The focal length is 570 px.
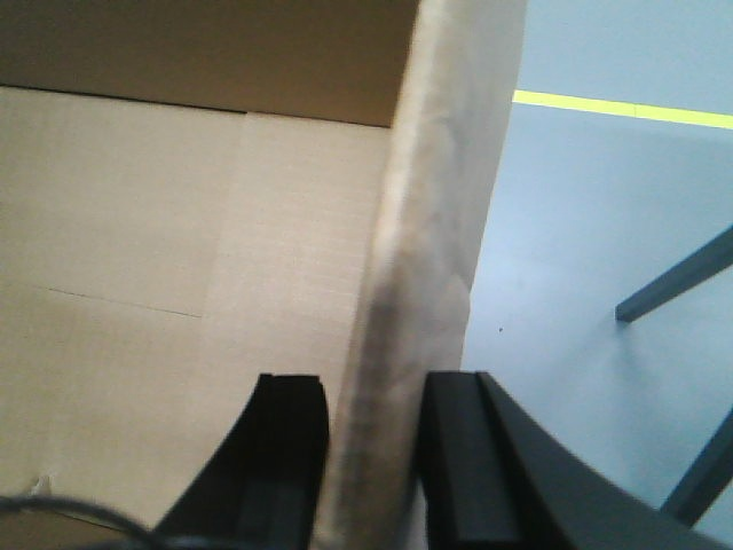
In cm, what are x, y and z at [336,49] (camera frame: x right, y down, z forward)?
(-1.4, -9.4, 25.9)

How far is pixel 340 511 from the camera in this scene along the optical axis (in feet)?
0.29

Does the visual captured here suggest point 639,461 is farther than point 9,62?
Yes

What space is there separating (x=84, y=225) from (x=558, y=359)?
0.95 metres

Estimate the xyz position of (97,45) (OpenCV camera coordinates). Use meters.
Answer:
(-0.140, -0.110, 0.297)

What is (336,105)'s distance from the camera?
0.32 metres

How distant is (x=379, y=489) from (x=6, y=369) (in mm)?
303

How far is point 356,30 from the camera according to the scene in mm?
243

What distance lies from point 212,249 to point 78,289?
0.288 feet

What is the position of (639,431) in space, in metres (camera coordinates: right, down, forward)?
(0.518, 0.335, 1.082)

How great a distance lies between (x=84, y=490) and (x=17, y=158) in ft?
0.69

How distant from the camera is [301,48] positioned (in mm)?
266

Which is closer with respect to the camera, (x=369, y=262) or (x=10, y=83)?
(x=369, y=262)

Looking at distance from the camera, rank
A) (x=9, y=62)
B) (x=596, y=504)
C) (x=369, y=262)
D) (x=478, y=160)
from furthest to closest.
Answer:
(x=9, y=62), (x=478, y=160), (x=369, y=262), (x=596, y=504)

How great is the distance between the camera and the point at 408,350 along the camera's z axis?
9.8 centimetres

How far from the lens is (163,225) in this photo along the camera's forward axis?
0.35m

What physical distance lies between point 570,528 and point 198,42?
0.28 m

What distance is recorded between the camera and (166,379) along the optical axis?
1.082ft

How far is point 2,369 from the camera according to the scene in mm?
294

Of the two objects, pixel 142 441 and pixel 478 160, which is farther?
pixel 142 441

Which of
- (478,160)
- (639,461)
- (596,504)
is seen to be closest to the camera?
(596,504)

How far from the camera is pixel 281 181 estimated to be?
0.34 meters

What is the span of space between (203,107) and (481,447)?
0.32 meters
